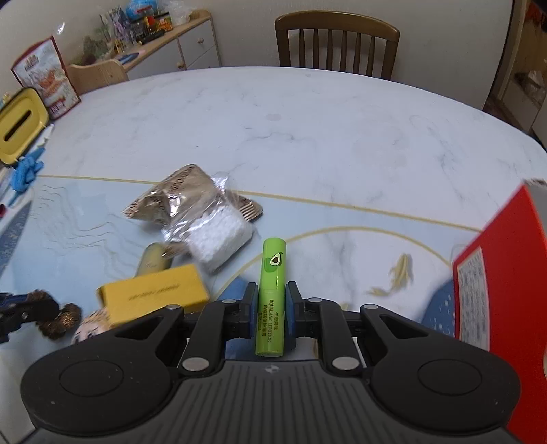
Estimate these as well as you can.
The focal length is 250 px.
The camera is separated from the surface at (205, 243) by 18 cm.
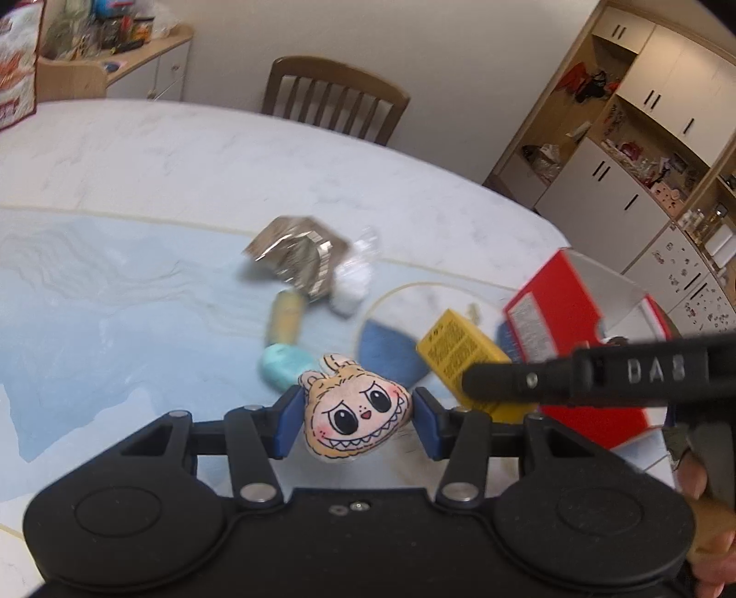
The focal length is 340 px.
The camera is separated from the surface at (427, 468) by 23 cm.
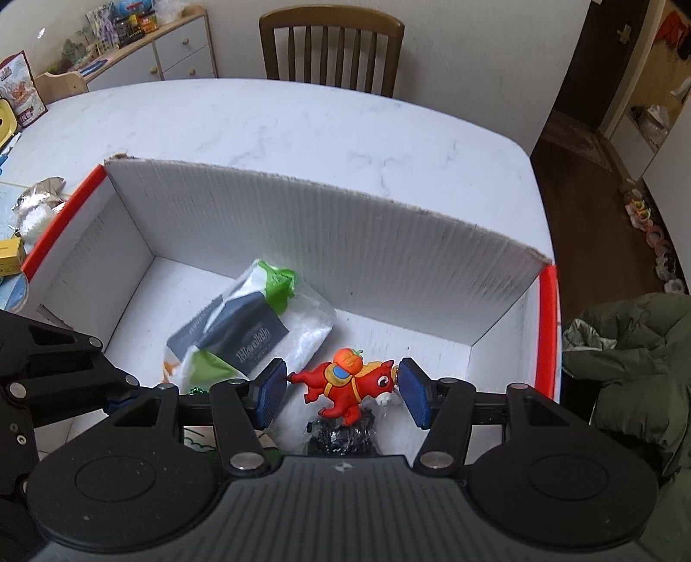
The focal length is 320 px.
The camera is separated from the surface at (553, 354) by 11 cm.
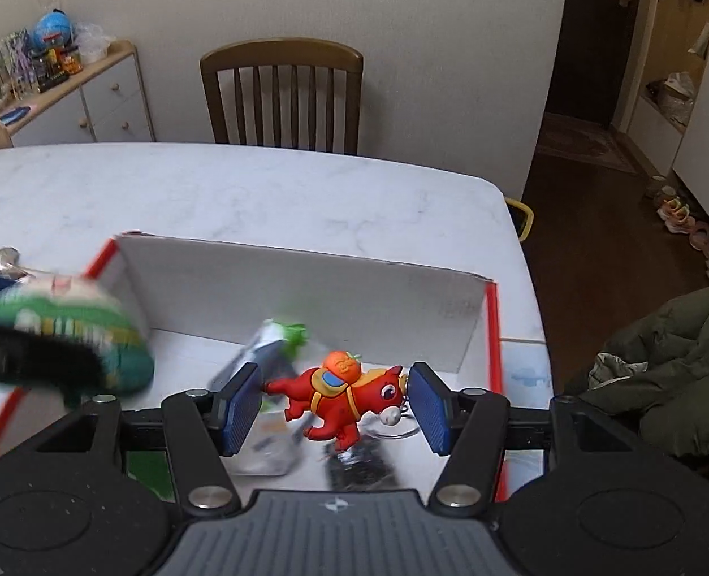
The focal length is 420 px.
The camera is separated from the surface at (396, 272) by 27 cm.
